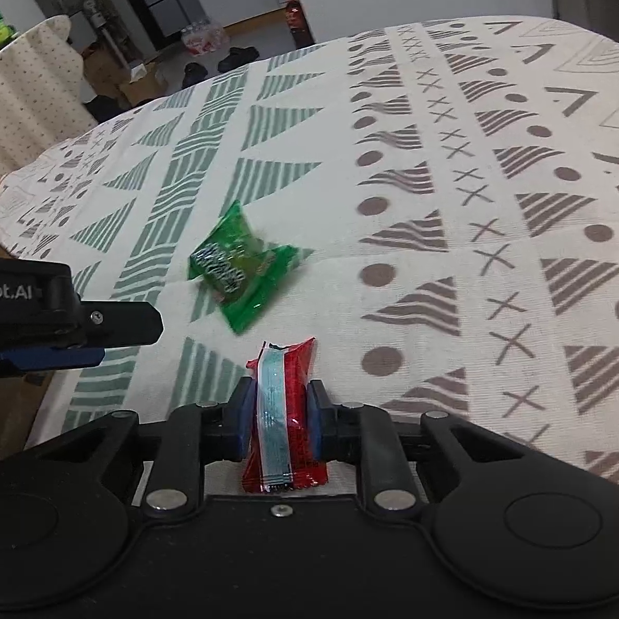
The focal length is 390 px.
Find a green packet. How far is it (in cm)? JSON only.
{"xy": [243, 273], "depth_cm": 19.7}
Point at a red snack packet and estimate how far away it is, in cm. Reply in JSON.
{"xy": [281, 462], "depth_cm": 11.8}
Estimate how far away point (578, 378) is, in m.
0.120
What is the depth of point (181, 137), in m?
0.390
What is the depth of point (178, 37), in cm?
265.0
